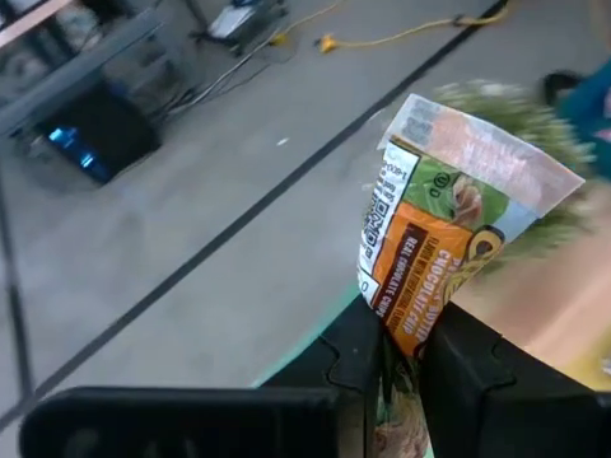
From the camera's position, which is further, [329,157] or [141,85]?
[141,85]

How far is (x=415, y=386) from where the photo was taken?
84 millimetres

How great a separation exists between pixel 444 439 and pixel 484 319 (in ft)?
1.25

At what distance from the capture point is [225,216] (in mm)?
1928

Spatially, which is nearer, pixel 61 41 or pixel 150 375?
pixel 150 375

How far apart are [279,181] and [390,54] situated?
3.146ft

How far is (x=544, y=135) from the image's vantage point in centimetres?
32.0

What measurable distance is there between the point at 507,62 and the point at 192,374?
75.00 inches

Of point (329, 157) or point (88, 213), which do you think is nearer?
point (329, 157)

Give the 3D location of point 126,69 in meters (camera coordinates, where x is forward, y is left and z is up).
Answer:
(2.964, 1.225, 1.102)

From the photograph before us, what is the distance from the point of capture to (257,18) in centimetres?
296.8

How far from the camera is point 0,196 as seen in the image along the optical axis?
9.587ft

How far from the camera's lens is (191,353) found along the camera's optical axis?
1550mm

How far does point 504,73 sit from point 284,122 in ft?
3.61

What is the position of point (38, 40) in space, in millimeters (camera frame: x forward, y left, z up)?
(2297, 1393, 993)

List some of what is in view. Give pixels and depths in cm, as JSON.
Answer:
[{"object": "tan-and-orange granola bar", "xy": [451, 223], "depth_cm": 7.1}]

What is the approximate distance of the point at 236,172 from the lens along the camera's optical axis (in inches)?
82.33

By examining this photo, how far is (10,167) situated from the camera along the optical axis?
309.3 cm
